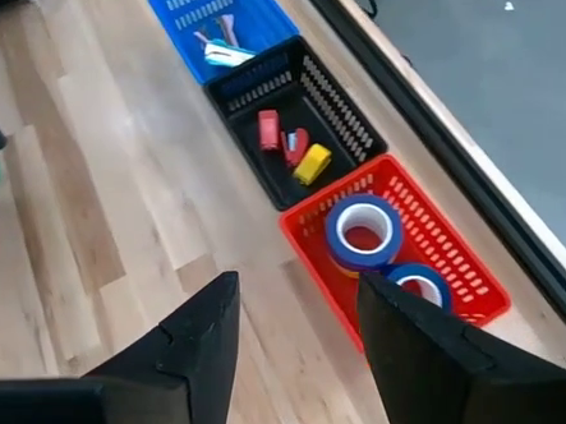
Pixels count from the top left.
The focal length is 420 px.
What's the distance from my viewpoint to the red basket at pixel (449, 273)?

Approx. 14.0 in.

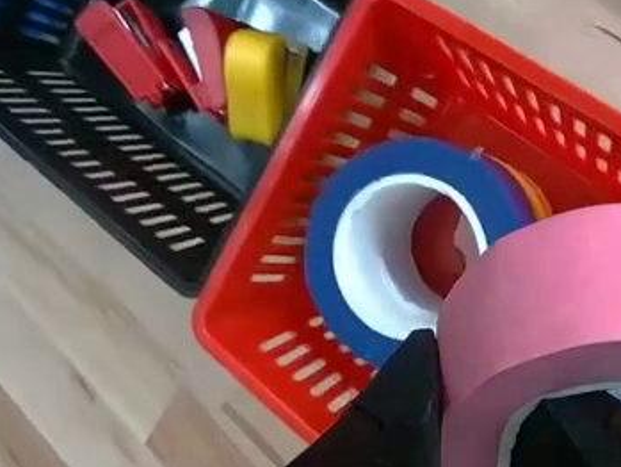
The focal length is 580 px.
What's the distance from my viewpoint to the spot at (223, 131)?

Approx. 9.3 in.

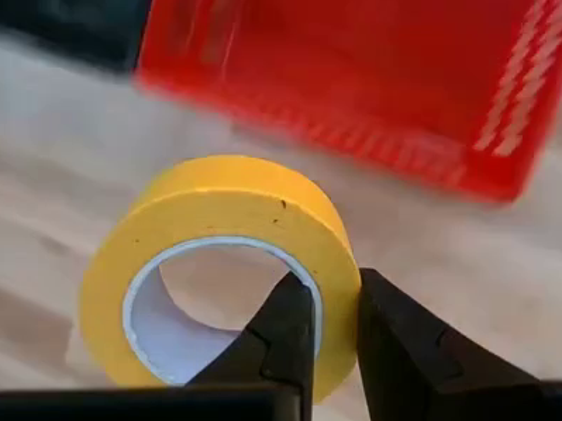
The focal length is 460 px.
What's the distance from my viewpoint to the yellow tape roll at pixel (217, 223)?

Approx. 3.6 in.

